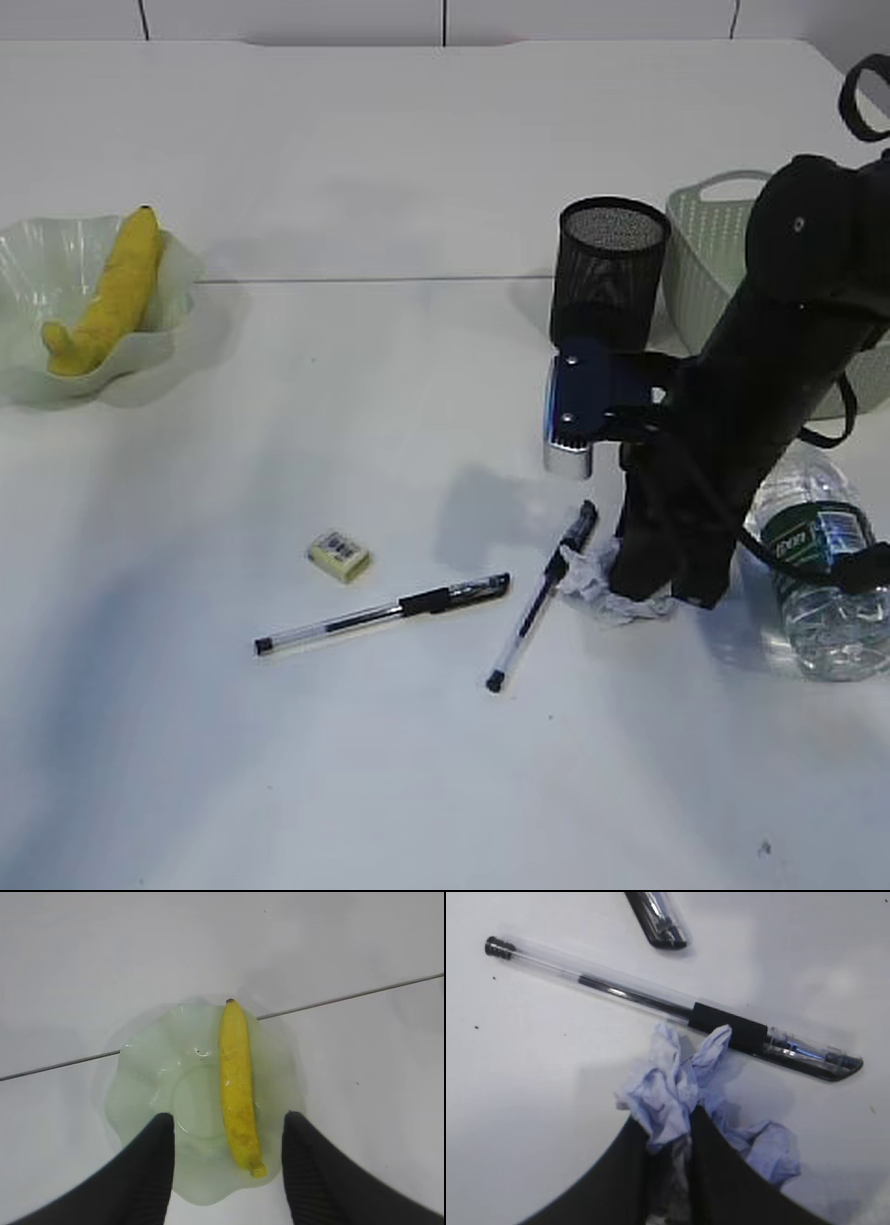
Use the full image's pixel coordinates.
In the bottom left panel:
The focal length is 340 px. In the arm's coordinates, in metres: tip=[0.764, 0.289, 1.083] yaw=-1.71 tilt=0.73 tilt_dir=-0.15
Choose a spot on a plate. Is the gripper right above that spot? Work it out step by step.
Plate: at (138, 1101)
Spot straight below the gripper: (220, 1164)
Offset right in the picture ≈ -0.097 m
Offset up in the picture ≈ 0.068 m
Picture right, in the arm's axes = (cos(yaw), sin(yaw)) = (cos(-1.71), sin(-1.71)) = (-0.139, -0.990)
Picture up, in the arm's axes = (-sin(yaw), cos(yaw)) = (0.990, -0.139)
Move = offset right × picture right + offset up × picture up = -0.097 × (-0.139, -0.990) + 0.068 × (0.990, -0.139) = (0.081, 0.087) m
Target = tip + move = (0.764, 0.289) + (0.081, 0.087) = (0.845, 0.376) m
Distance to move = √(0.081² + 0.087²) = 0.119 m
Lined up (within 0.02 m)? 0.119 ≥ 0.02, so no
